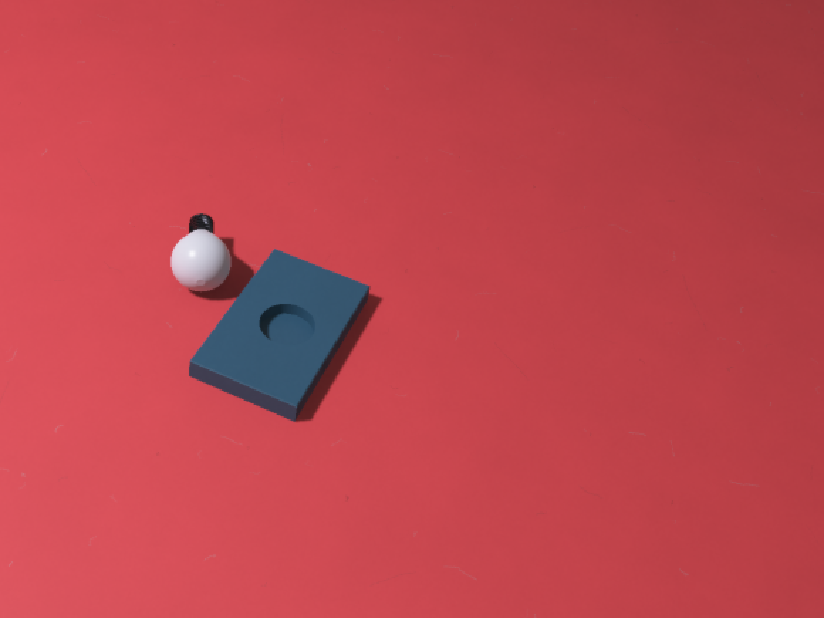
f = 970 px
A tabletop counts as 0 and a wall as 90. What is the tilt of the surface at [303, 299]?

1 degree

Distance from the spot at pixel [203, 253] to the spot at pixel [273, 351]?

2.2 inches

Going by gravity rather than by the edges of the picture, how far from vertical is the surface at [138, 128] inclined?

90 degrees

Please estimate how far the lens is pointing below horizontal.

44 degrees

